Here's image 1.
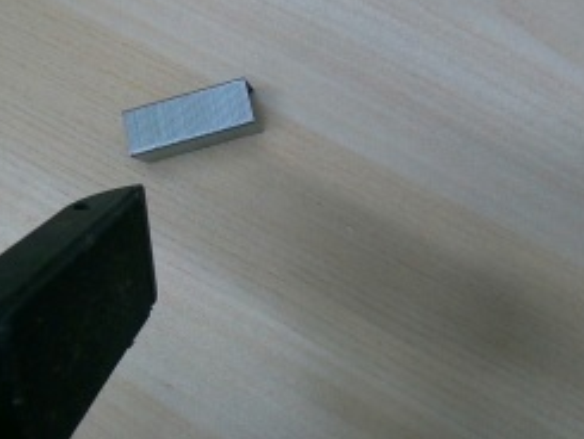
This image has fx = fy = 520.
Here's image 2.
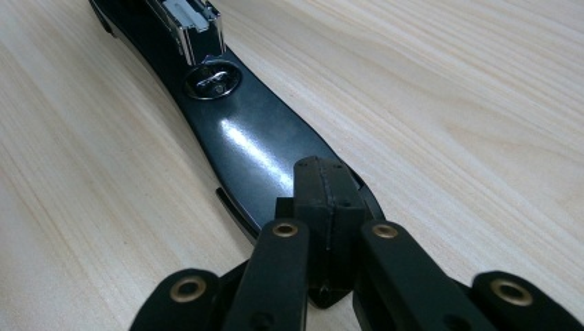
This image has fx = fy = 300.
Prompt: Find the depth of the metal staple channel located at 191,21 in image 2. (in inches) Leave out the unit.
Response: 4.8

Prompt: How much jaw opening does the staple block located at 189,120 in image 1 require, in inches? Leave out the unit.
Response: 0.6

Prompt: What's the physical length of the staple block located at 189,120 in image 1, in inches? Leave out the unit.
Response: 1.3

